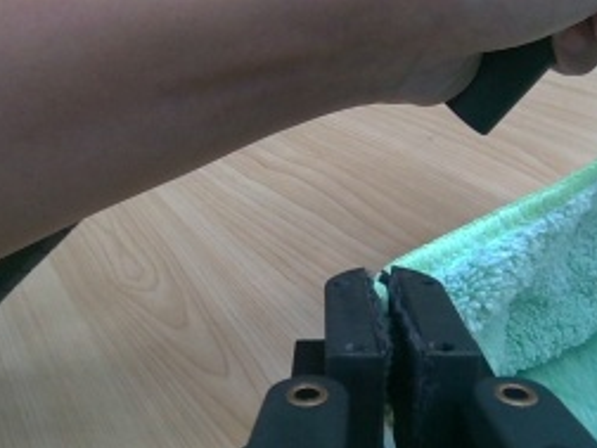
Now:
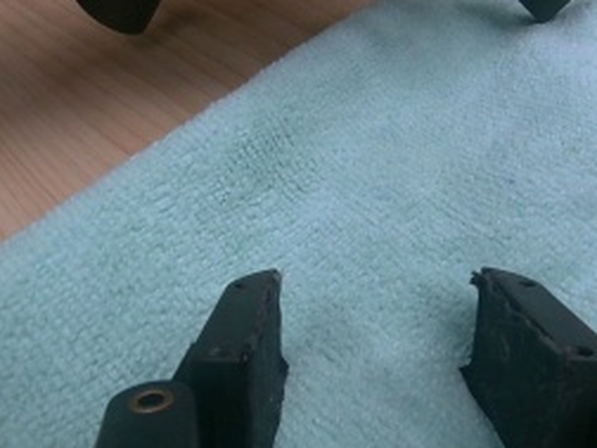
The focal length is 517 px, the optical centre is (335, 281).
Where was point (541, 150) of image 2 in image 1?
out of view
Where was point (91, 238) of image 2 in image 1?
out of view
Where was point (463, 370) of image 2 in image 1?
out of view
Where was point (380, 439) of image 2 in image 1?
out of view
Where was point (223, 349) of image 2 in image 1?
on the gripper
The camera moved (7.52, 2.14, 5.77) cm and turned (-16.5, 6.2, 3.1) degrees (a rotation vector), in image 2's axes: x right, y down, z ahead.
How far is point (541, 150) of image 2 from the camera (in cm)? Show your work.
Match in image 1: out of view, so can't triangulate
Estimated depth: about 12.5 cm
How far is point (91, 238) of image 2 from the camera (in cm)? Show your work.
Match in image 1: out of view, so can't triangulate
Estimated depth: about 11.8 cm
